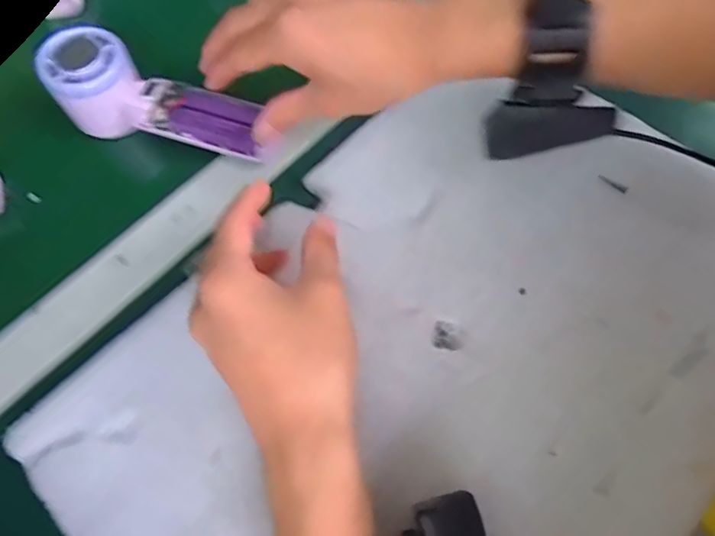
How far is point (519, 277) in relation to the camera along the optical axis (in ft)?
1.002

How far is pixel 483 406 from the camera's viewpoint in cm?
27.7

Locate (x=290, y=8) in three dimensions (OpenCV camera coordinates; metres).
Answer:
(-0.035, -0.134, 0.269)

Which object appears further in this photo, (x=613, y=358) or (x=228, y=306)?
(x=613, y=358)

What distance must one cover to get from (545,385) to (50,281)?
40.3 centimetres

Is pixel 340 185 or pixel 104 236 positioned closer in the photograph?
pixel 340 185

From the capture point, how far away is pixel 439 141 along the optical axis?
336mm

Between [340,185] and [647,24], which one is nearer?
[647,24]

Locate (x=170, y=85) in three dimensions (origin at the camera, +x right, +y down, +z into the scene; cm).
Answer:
(-13.0, -12.7, 36.2)

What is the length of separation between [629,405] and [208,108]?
1.029ft

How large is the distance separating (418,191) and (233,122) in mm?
133

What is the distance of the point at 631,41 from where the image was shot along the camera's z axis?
26.4 cm

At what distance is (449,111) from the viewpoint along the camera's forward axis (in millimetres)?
334

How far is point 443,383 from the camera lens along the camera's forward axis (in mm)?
283

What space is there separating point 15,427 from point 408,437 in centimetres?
21.5

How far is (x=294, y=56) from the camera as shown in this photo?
0.278m

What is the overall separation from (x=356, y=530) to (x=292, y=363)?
0.229 ft

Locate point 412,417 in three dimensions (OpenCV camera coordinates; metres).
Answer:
(0.029, 0.079, 0.275)

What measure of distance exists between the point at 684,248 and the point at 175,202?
1.049ft

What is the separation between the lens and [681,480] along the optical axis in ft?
0.818

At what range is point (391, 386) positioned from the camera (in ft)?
0.927

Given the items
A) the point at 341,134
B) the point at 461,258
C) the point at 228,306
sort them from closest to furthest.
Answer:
the point at 228,306 < the point at 461,258 < the point at 341,134

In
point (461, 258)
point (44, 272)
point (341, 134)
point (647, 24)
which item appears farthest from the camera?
point (44, 272)
